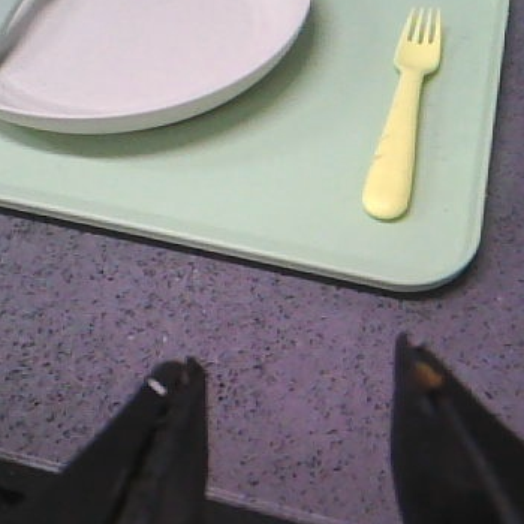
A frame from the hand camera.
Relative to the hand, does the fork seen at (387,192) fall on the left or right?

Right.

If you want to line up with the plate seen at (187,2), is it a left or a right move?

Left.

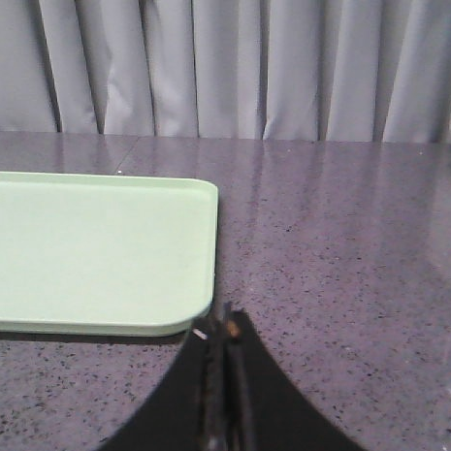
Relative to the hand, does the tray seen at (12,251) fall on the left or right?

Left.

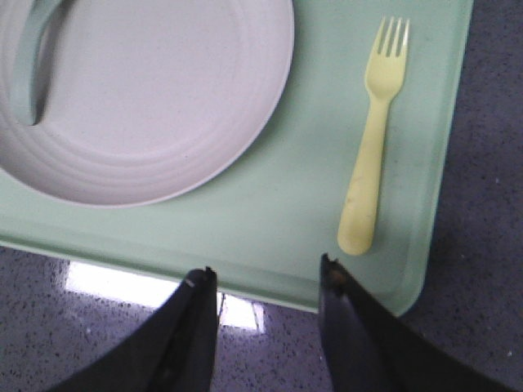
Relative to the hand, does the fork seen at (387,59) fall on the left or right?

Right.

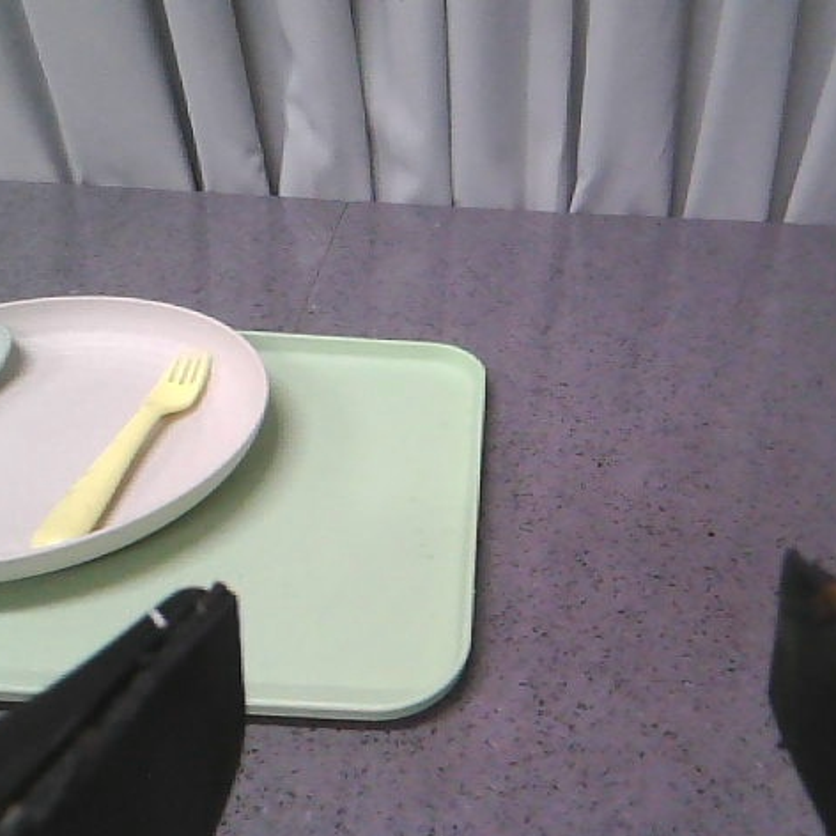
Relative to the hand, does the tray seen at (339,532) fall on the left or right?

Left.

